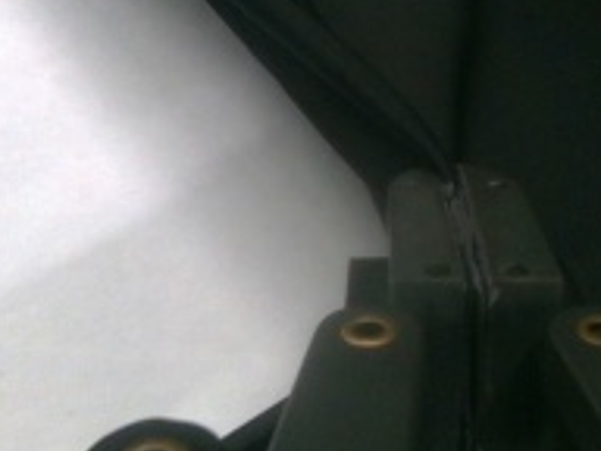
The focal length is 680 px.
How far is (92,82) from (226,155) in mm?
30

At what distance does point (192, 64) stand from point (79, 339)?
0.202 ft

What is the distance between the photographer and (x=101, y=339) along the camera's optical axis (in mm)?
125

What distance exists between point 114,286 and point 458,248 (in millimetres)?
69

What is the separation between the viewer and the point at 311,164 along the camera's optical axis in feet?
0.469

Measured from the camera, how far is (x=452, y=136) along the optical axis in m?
0.145

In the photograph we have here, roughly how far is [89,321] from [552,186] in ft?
0.343

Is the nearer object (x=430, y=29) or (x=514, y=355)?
(x=514, y=355)

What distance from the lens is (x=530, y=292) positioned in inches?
2.93

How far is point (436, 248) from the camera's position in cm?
8.5

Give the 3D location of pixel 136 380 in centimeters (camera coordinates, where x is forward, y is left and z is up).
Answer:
(12.4, 2.8, -2.7)

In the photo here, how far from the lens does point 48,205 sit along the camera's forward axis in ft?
0.431

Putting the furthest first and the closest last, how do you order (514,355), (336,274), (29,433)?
(336,274) → (29,433) → (514,355)

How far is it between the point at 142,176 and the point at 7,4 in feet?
0.152

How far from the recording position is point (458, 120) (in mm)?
149

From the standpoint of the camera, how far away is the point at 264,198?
0.141 meters

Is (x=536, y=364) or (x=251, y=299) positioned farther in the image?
(x=251, y=299)

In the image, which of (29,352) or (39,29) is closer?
(29,352)

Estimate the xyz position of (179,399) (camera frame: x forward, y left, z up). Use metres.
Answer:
(0.124, 0.021, -0.030)

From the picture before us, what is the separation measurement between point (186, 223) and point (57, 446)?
0.144 feet

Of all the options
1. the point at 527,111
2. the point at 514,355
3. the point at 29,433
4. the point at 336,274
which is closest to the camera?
the point at 514,355

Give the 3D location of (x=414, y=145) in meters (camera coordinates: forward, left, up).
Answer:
(0.126, -0.022, 0.015)

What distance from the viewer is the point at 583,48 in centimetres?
17.3
